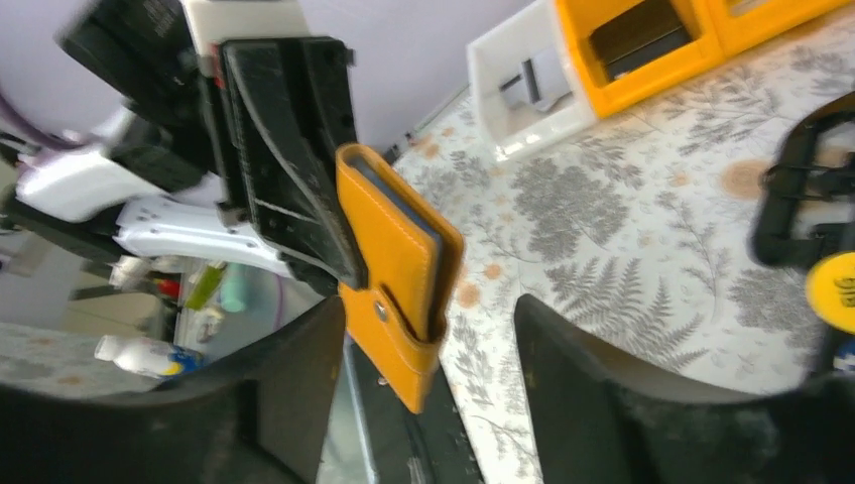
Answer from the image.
What is the Euclidean distance from the gripper fingertips to the wallet near (407, 239) in cm?
Answer:
around 2.2 centimeters
What's the remaining forward stroke to the orange bin near (749, 27) in cm?
Answer:
around 31.1 centimeters
The orange bin near (749, 27), left of the hand or right of it?
Answer:
right
